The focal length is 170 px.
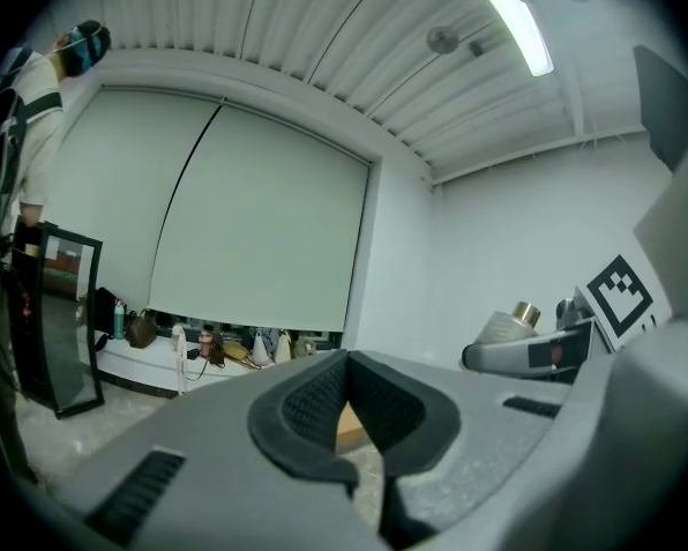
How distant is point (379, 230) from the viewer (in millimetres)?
1789

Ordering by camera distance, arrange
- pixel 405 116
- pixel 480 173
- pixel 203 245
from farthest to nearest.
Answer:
pixel 480 173 > pixel 405 116 > pixel 203 245

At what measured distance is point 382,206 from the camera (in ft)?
5.972

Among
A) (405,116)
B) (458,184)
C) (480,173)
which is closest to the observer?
(405,116)

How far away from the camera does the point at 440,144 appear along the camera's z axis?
1768 mm

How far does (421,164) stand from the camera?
83.46 inches

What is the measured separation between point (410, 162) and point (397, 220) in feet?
3.002

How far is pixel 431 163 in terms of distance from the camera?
2166mm

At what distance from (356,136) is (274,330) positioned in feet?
6.909

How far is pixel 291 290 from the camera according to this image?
1.515 metres

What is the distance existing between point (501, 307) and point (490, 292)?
0.212 metres

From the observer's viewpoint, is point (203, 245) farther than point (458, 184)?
No

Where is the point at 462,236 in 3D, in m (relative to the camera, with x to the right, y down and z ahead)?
(1.549, -0.505, 1.977)

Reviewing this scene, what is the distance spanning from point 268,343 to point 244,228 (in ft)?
3.085

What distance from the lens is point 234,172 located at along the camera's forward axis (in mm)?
1227

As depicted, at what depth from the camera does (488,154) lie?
1509 millimetres

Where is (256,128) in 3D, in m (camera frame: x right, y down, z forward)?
(-0.865, -1.423, 1.283)

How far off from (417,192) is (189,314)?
2874 millimetres

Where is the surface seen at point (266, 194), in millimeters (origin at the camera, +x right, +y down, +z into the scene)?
(-693, -709, 1380)

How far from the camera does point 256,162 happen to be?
131.8cm

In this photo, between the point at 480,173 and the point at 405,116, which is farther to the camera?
the point at 480,173

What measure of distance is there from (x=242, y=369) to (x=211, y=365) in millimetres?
226

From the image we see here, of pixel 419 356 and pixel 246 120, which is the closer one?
pixel 246 120
